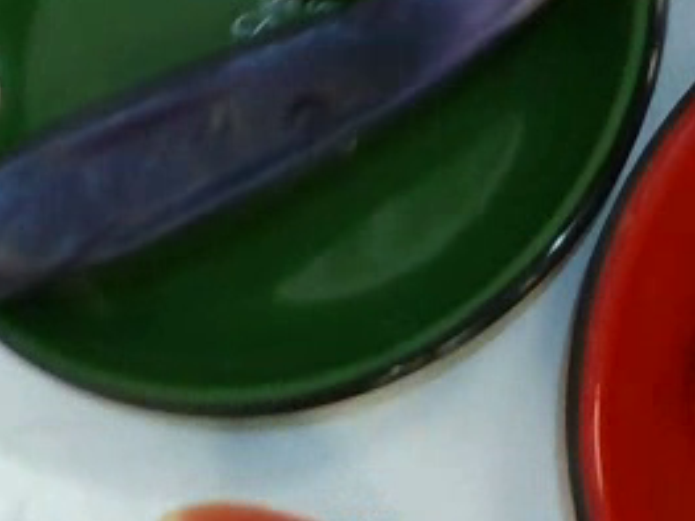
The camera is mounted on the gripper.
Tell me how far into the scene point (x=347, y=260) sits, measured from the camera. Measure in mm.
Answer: 435
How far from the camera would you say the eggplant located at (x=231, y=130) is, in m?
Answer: 0.413
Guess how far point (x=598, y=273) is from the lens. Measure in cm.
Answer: 38.4
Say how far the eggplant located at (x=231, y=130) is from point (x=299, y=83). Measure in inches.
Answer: 0.9
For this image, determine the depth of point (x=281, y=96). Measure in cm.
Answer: 41.5
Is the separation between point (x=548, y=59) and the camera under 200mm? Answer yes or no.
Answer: No.
